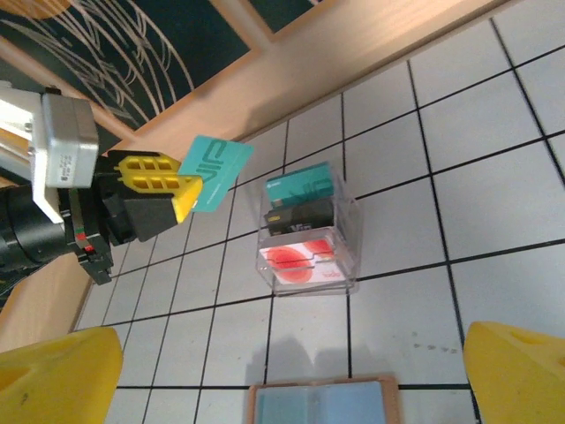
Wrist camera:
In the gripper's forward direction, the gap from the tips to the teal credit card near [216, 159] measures 8.0 inches.
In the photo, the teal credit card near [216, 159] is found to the left of the gripper.
